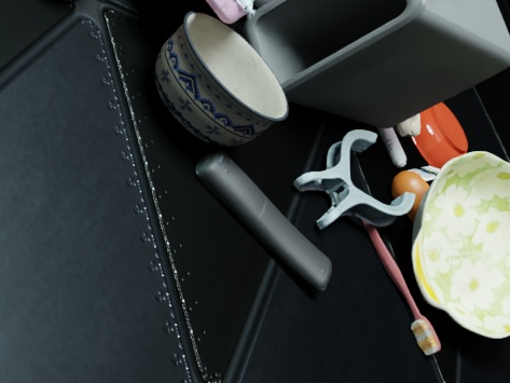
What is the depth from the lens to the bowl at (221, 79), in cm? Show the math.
Edges: (183, 18), (284, 120)
Real size parallel to the image plane ≈ 11.7 cm
Size in the image = √((284 - 183)² + (120 - 18)²) = 144 px
Focal length ≈ 990 px
Distance = focal length × real size / size in the image = 990 × 11.7 / 144 = 80.4 cm
